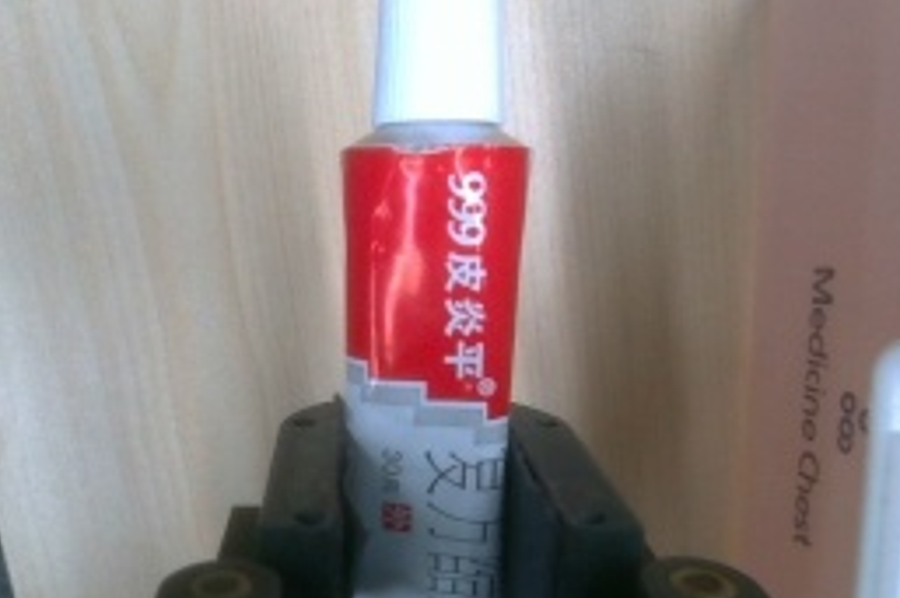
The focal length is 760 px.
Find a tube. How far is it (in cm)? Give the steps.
Location: (435, 169)
Edges: (349, 410), (506, 416)
Span in the image = sqrt((506 - 349)^2 + (416 - 410)^2) = 157 px
Physical span: about 1.5 cm
Distance = focal length * physical span / span in the image = 760 * 1.5 / 157 = 7.3 cm
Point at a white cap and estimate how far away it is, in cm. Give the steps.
Location: (439, 50)
Edges: (379, 59), (499, 59)
Span in the image = 499 - 379 = 120 px
Physical span: about 1.1 cm
Distance = focal length * physical span / span in the image = 760 * 1.1 / 120 = 7.0 cm
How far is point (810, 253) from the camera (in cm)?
14.6
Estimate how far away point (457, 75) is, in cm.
6.8
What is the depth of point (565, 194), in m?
0.176
